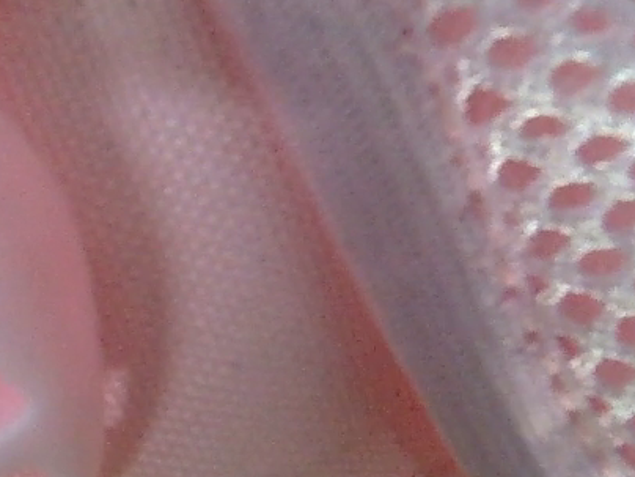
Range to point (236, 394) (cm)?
8.2
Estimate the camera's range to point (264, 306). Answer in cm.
8.3
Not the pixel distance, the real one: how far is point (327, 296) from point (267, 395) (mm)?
16
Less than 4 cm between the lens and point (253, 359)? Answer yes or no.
no
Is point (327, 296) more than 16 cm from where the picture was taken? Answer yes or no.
no
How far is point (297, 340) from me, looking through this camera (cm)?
8.5
